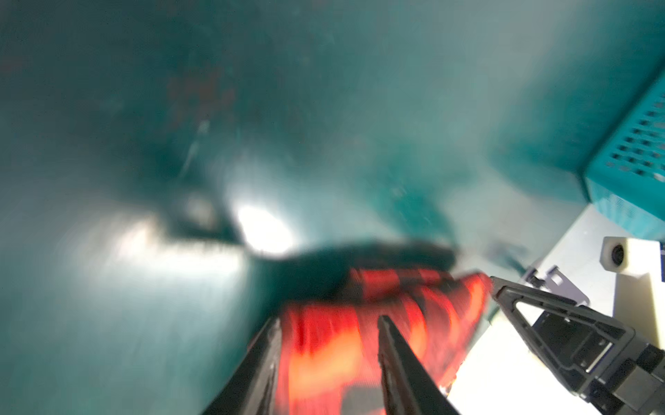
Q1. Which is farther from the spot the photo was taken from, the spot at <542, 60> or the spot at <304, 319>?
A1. The spot at <542, 60>

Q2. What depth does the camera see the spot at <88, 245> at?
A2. 7.4 centimeters

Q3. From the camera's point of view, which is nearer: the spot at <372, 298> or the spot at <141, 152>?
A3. The spot at <141, 152>

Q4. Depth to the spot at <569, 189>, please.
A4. 33.9 centimeters

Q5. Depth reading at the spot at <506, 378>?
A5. 55.6 centimeters

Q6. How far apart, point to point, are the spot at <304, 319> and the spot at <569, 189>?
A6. 42.9 centimeters

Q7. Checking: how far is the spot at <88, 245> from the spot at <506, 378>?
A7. 79.3 centimeters

